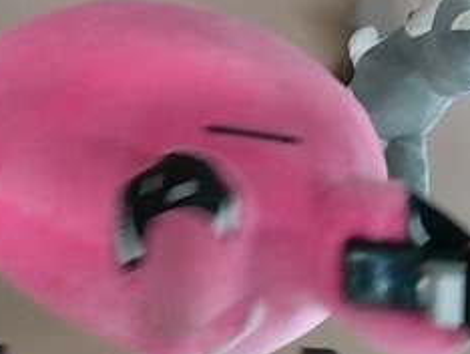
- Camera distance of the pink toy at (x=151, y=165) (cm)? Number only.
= 32.6
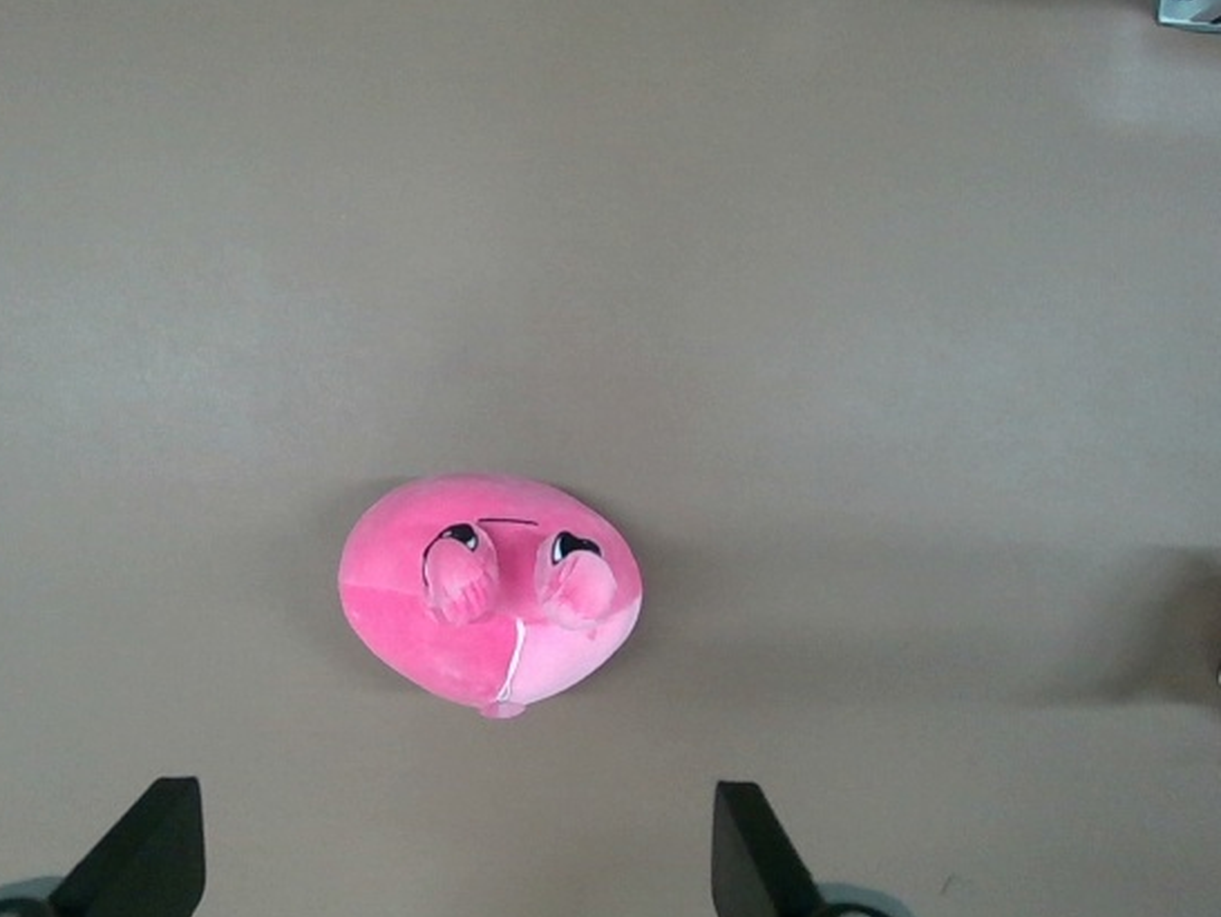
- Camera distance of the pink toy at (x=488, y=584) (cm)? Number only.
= 45.4
